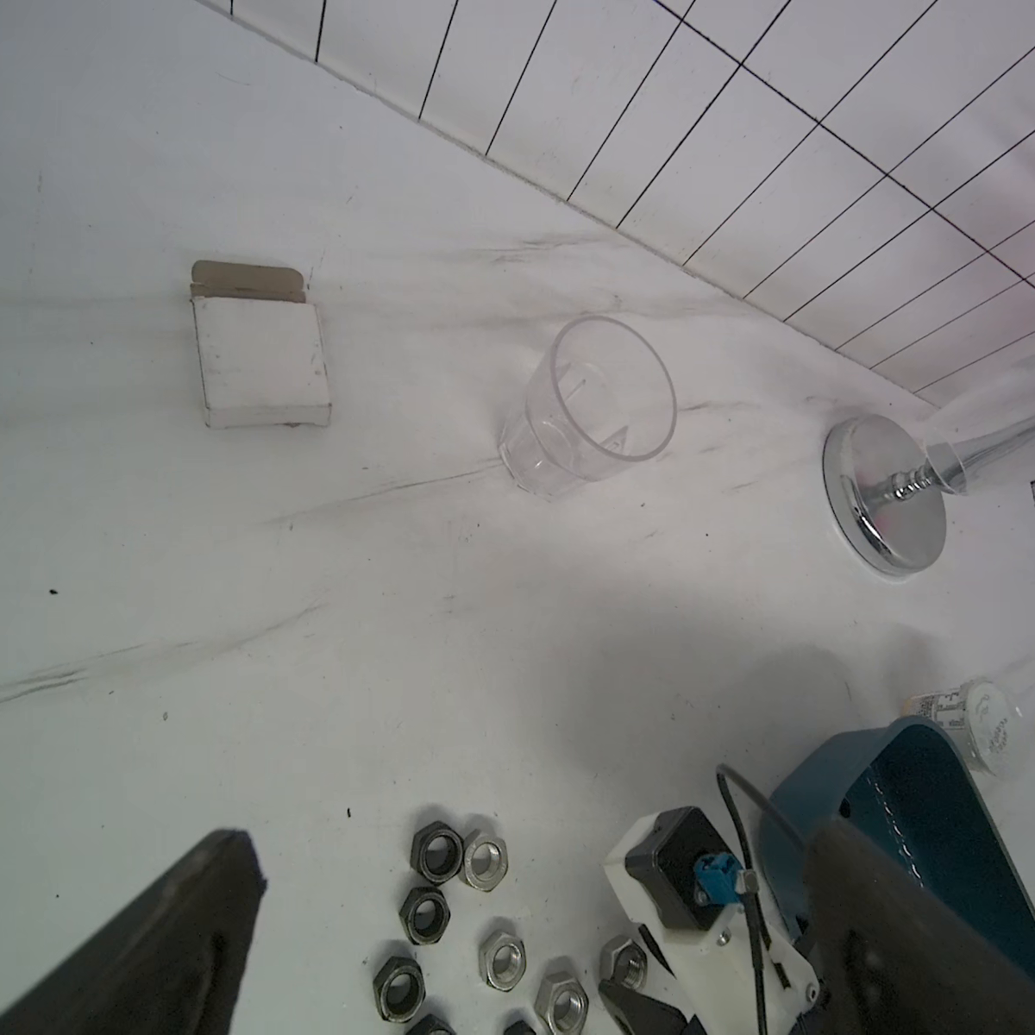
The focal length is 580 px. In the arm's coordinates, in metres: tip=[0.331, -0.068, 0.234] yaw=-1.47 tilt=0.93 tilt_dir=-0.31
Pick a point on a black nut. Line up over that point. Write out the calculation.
Black nut: at (425, 914)
Spot straight below the gripper: (291, 785)
Offset right in the image ≈ 0.070 m
Offset up in the image ≈ -0.057 m
Image right, in the arm's axes = (cos(yaw), sin(yaw)) = (cos(-1.47), sin(-1.47)) = (0.101, -0.995)
Image up, in the arm's axes = (-sin(yaw), cos(yaw)) = (0.995, 0.101)
Move = offset right · image right + offset up · image up = 0.070 · (0.101, -0.995) + (-0.057) · (0.995, 0.101) = (-0.050, -0.075) m
Target = tip + move = (0.331, -0.068) + (-0.050, -0.075) = (0.281, -0.143) m
Length of the move = √((-0.050)² + (-0.075)²) = 0.090 m
Lined up before moving (within 0.02 m)? 0.090 ≥ 0.02, so no
